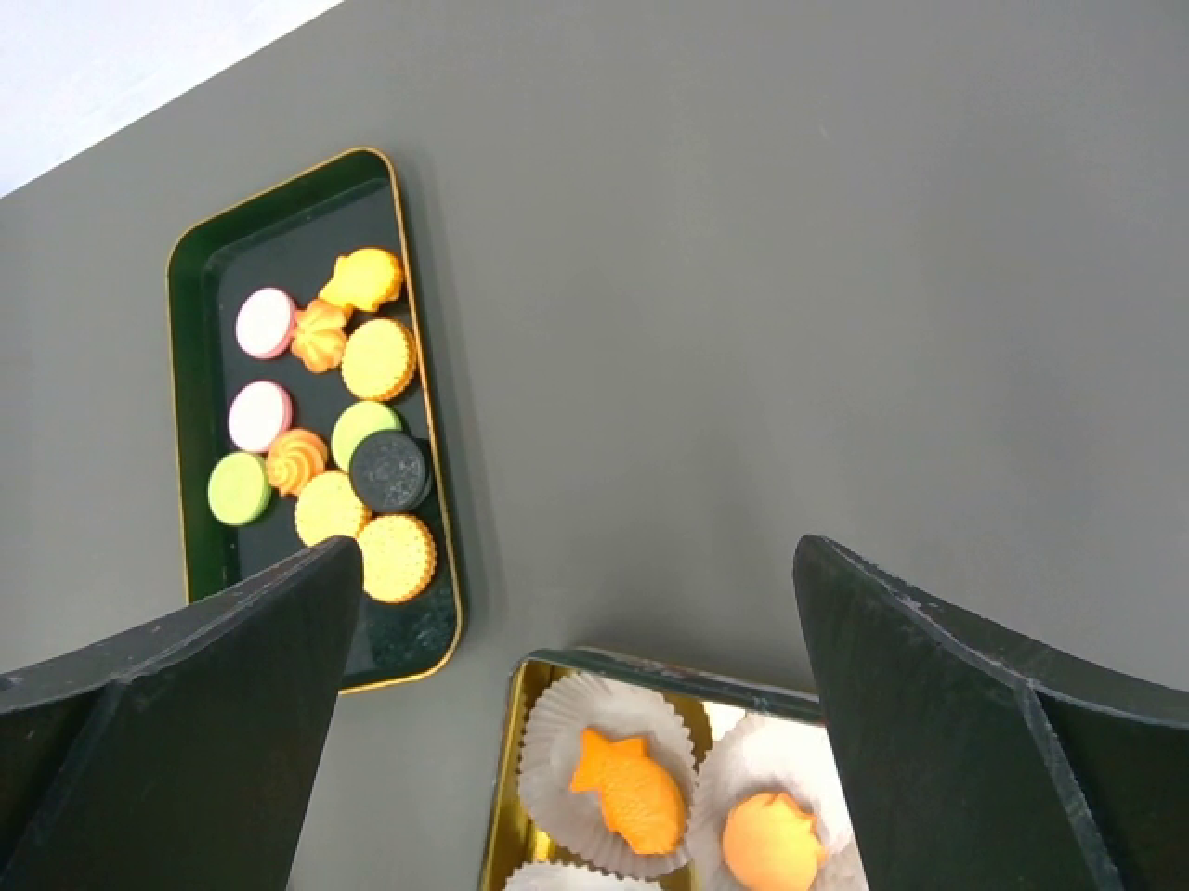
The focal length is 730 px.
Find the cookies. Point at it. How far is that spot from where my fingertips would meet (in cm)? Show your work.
Where the fingertips would meet: at (575, 550), depth ≈ 14.9 cm
Cookies: at (379, 359), depth ≈ 41.5 cm
Ahead = object depth - fingertip depth = 41.5 - 14.9 = 26.6 cm
Right of the fingertips ≈ -11.8 cm
Down from the fingertips ≈ -7.3 cm
Straight-line distance = √(ahead² + right² + down²) = √(26.6² + (-11.8)² + (-7.3)²) = 30.0 cm
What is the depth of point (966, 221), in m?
0.330
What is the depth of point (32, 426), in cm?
53.7
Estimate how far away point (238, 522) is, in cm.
43.7
